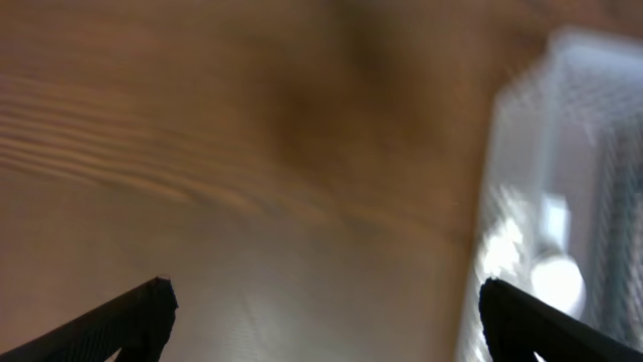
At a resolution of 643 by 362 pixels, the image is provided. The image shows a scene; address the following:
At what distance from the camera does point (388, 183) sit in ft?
0.941

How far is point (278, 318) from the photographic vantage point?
269mm

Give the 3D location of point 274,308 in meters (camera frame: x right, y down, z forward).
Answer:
(-0.041, 0.104, 0.269)

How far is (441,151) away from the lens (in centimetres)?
29.3

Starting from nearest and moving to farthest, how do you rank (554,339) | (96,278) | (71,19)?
(554,339) → (96,278) → (71,19)

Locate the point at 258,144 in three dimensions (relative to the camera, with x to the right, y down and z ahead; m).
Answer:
(-0.057, -0.033, 0.284)

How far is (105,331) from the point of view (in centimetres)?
6.8

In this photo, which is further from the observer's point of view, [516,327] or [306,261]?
[306,261]

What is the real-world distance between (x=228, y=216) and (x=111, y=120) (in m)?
0.132

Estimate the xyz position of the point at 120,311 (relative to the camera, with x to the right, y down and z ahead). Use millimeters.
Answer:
(-46, 29, 72)

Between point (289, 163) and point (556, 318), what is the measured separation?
234 millimetres

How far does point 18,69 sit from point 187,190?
180mm

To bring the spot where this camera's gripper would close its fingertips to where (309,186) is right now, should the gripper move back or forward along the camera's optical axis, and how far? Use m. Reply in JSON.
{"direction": "forward", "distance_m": 0.187}

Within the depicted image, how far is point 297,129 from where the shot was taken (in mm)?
287

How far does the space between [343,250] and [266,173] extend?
3.66 inches

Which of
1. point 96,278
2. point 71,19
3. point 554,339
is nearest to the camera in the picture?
point 554,339

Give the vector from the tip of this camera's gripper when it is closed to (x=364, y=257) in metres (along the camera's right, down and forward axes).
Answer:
(0.035, 0.031, 0.183)

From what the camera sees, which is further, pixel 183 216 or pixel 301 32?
pixel 301 32

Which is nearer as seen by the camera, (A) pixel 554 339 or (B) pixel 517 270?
(A) pixel 554 339

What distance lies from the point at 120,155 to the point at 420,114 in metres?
0.264

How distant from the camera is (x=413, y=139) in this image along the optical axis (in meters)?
0.292

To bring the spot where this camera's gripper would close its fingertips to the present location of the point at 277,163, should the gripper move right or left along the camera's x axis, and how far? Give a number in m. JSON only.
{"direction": "left", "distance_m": 0.039}

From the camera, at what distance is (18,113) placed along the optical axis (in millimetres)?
274

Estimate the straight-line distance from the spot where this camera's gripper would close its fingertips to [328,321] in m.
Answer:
0.194

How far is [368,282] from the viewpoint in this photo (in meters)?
0.276

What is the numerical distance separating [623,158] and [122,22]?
1.491 feet

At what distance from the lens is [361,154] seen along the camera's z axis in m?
0.288
